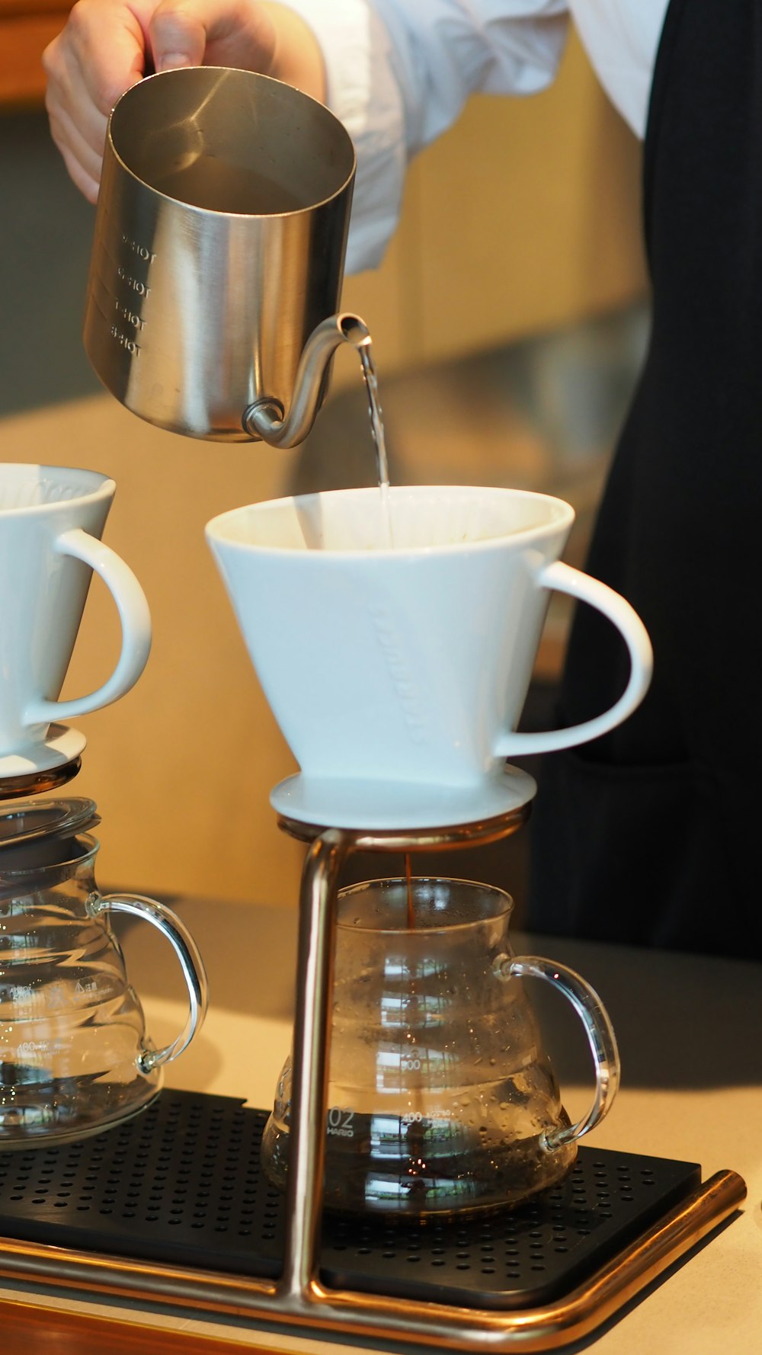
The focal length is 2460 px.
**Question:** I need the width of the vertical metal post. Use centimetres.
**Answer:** 1.1 centimetres

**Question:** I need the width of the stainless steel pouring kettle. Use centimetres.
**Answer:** 9.3 centimetres

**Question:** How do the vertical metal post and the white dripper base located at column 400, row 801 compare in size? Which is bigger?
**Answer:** the vertical metal post

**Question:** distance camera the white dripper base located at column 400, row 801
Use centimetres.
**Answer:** 79.5 centimetres

